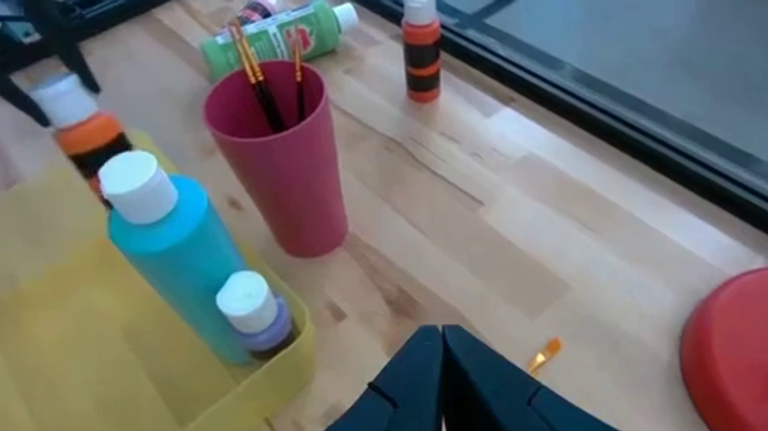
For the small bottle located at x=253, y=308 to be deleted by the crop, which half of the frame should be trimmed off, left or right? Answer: left
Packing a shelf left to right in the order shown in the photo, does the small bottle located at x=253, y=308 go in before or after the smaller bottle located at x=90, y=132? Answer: after
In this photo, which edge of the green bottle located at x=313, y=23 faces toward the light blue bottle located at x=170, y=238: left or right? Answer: left
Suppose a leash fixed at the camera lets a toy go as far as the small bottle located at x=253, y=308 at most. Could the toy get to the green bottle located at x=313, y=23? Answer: no
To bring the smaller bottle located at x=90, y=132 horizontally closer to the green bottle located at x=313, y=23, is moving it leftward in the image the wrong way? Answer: yes
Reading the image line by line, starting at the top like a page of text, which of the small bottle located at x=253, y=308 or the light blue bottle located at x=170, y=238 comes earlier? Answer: the light blue bottle
